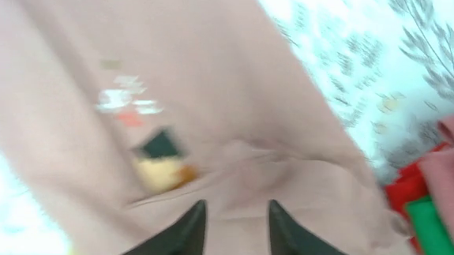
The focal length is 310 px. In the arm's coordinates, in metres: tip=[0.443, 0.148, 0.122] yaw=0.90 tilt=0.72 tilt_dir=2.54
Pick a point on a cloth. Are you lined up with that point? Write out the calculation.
Cloth: pixel (187, 40)
Where the gripper would land, going straight down: (244, 176)
Offset right in the picture ≈ -0.044 m
Offset up in the picture ≈ 0.100 m
Picture right, in the arm's axes = (cos(yaw), sin(yaw)) = (cos(0.90), sin(0.90)) = (0.622, 0.783)
Picture up, in the arm's axes = (-sin(yaw), cos(yaw)) = (-0.783, 0.622)
Move = offset right × picture right + offset up × picture up = -0.044 × (0.622, 0.783) + 0.100 × (-0.783, 0.622) = (-0.106, 0.028) m
Goal = tip + move = (0.443, 0.148) + (-0.106, 0.028) = (0.337, 0.176) m
Length of the move = √((-0.106)² + 0.028²) = 0.110 m
Lined up (within 0.02 m)? 0.110 ≥ 0.02, so no
